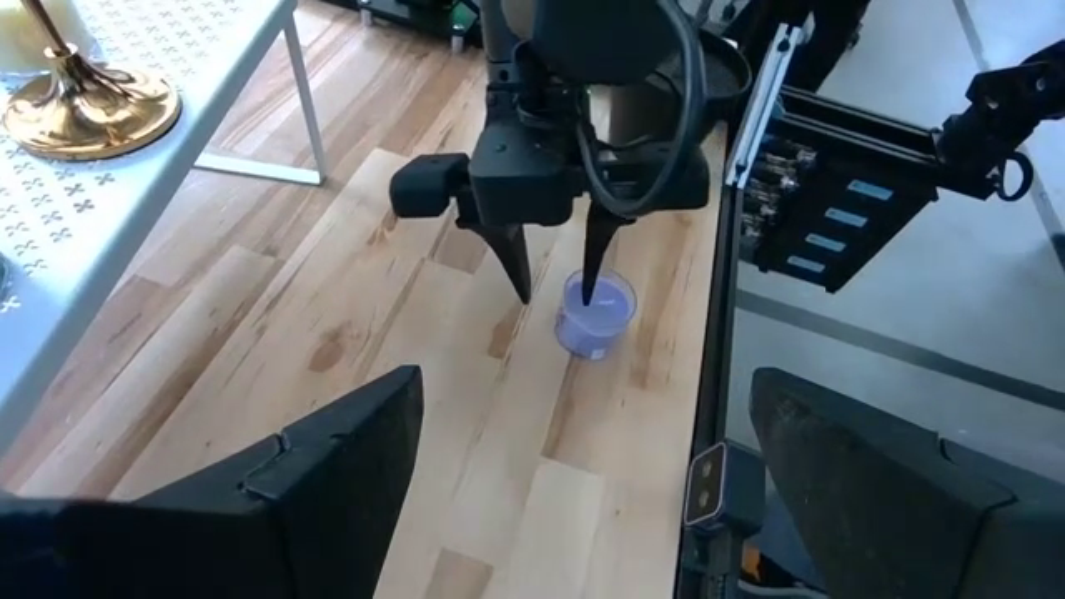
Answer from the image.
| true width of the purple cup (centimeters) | 4.8 |
